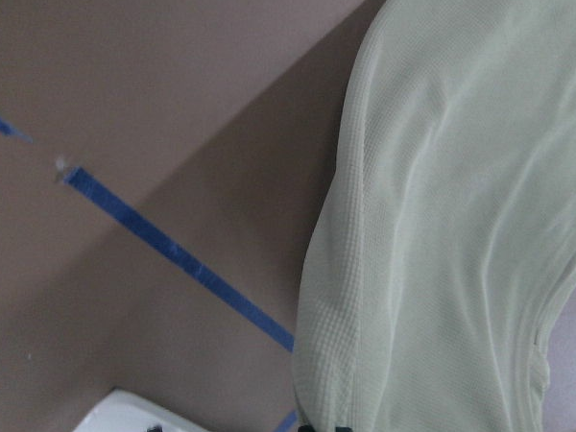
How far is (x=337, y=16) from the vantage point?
25.2cm

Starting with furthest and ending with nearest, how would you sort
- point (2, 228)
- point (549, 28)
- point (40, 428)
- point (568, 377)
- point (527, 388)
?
point (568, 377), point (527, 388), point (549, 28), point (40, 428), point (2, 228)

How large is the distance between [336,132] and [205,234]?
0.098 m

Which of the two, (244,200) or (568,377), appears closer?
(244,200)

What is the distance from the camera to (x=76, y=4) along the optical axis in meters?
0.197

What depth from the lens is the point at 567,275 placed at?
16.04 inches

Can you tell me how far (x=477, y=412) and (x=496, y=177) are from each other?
0.606 ft

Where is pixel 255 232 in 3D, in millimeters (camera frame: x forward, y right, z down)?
(264, -19, 10)

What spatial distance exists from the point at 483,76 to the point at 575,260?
217 millimetres

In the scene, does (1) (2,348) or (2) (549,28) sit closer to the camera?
(1) (2,348)

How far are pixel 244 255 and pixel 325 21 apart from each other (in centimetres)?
14.2

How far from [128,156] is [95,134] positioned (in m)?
0.018

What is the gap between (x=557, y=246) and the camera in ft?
1.290

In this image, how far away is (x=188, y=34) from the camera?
0.220m

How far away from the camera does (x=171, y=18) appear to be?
0.706 ft

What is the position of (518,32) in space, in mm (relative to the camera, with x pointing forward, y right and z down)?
(307, 161, -128)

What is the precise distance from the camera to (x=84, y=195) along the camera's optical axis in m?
0.219

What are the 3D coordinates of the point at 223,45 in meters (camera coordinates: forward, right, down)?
(0.229, -0.033, -0.087)

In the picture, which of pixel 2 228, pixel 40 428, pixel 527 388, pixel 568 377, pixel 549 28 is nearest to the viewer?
pixel 2 228

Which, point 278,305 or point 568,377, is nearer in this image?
point 278,305

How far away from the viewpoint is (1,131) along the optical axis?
7.81 inches

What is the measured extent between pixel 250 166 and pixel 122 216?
0.238ft

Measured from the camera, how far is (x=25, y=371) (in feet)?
0.753
